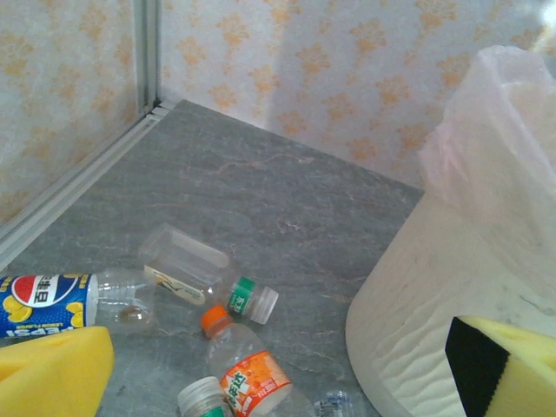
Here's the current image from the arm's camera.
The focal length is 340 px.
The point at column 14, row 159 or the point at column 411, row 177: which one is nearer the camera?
The point at column 14, row 159
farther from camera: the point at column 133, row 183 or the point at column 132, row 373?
The point at column 133, row 183
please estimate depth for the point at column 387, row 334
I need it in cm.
Roughly 31.8 centimeters
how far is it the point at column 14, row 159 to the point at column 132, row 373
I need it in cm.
Roughly 31.9 centimeters
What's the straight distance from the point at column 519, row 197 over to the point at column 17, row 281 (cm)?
Roughly 40.1 centimeters
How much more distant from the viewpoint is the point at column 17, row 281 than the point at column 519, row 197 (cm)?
Roughly 13.3 centimeters
